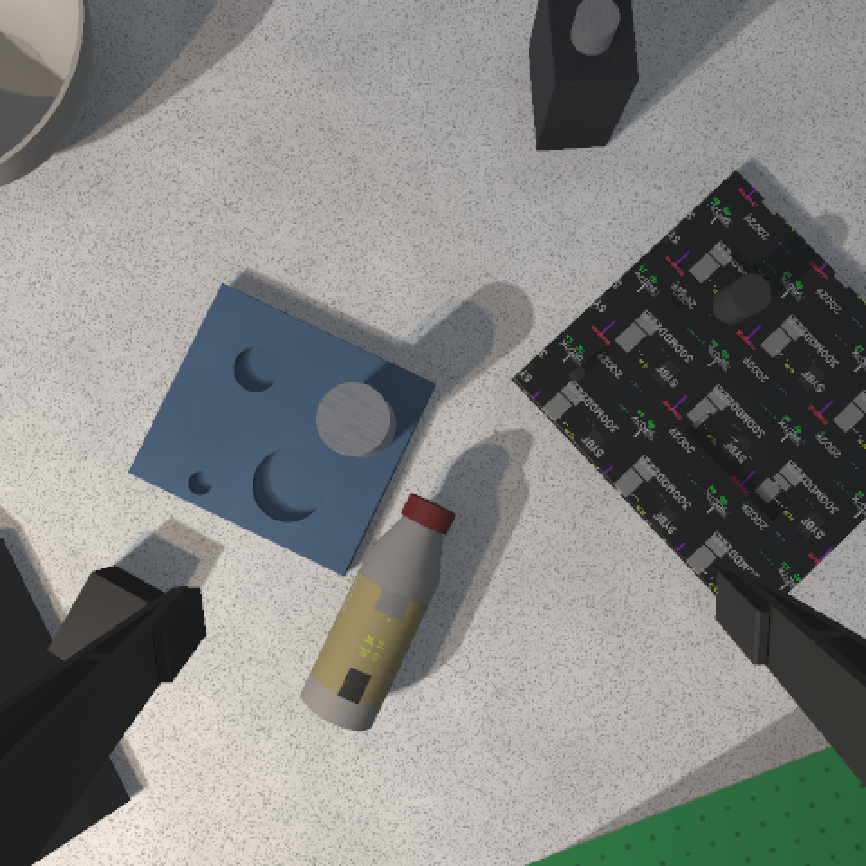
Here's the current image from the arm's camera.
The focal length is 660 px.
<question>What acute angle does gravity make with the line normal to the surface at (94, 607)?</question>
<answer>0 degrees.</answer>
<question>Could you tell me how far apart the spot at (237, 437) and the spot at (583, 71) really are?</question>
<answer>11.2 inches.</answer>
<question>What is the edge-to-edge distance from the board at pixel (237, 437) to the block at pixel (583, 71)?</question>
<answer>6.5 inches.</answer>
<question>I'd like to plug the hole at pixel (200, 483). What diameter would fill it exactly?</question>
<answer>0.6 inches.</answer>
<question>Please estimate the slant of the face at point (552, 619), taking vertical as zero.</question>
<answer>90 degrees.</answer>
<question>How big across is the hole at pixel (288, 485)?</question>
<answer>1.8 inches.</answer>
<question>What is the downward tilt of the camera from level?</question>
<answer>87 degrees.</answer>
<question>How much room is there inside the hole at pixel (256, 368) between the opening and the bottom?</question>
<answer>0.2 inches.</answer>
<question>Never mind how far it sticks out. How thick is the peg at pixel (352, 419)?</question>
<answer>1.6 inches.</answer>
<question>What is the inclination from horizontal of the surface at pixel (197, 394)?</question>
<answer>0 degrees.</answer>
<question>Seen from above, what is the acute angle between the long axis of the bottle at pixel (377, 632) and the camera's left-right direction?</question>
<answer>65 degrees.</answer>
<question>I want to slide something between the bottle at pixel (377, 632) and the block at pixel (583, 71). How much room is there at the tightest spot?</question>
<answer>9.1 inches.</answer>
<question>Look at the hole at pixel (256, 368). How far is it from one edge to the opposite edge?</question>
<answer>1.1 inches.</answer>
